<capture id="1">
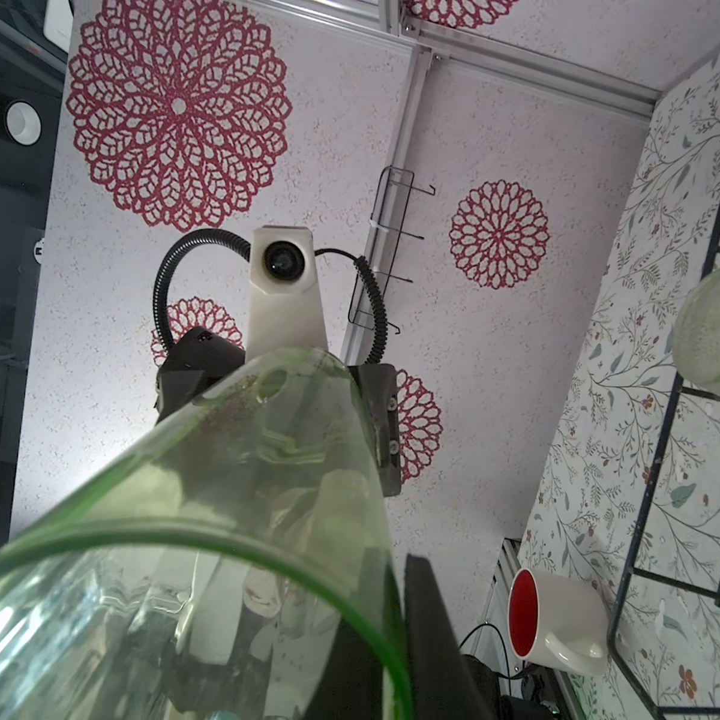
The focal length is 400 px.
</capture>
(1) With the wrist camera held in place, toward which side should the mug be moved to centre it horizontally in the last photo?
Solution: left
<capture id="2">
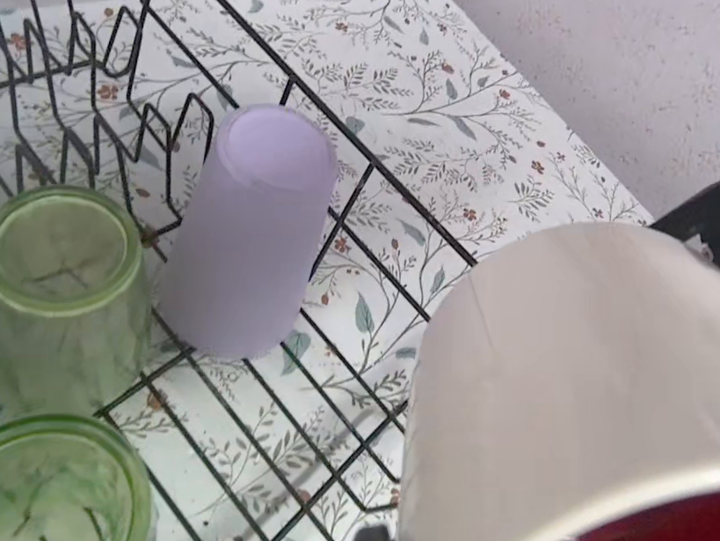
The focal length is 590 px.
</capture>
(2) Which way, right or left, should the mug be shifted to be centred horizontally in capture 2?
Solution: left
